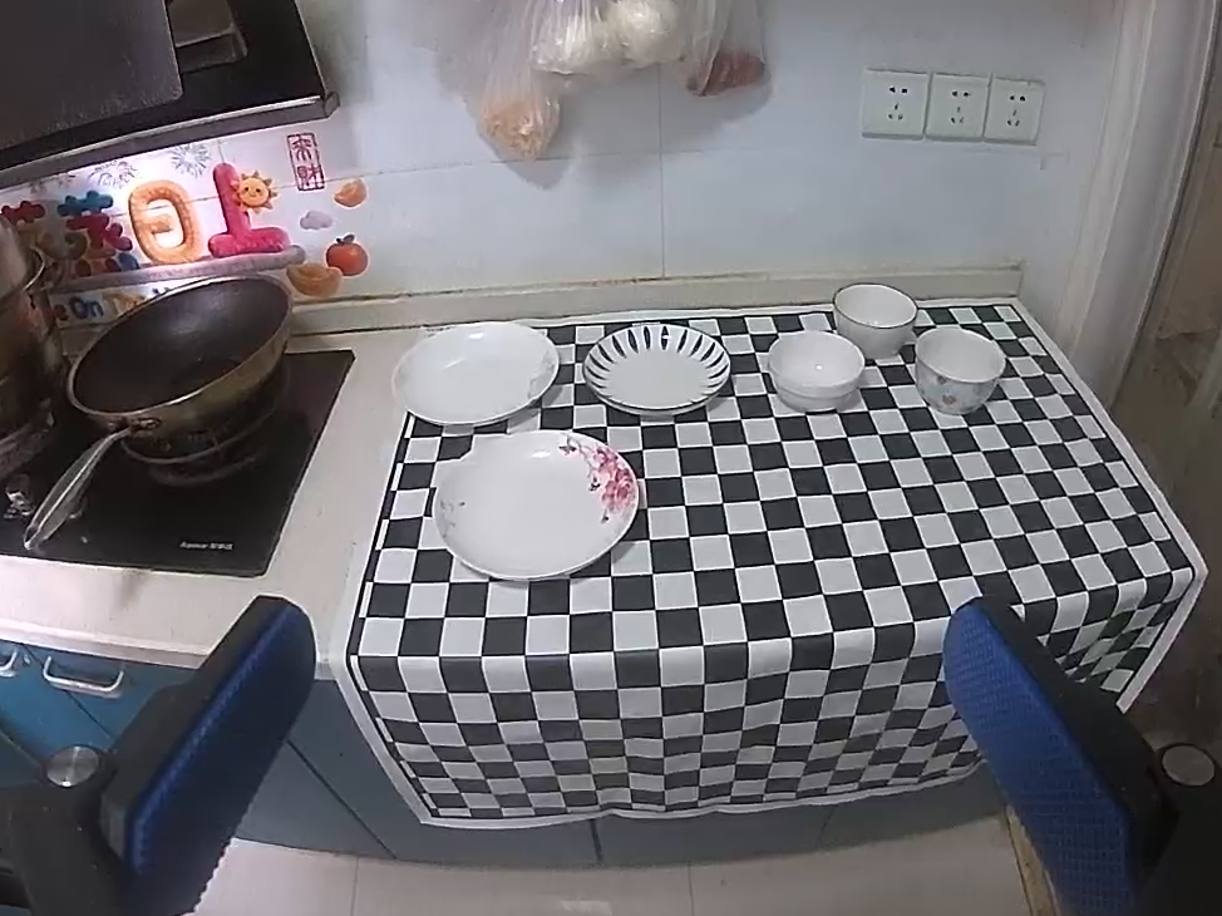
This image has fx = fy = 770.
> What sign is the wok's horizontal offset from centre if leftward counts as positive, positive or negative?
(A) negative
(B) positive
B
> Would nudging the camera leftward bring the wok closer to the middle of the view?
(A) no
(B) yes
B
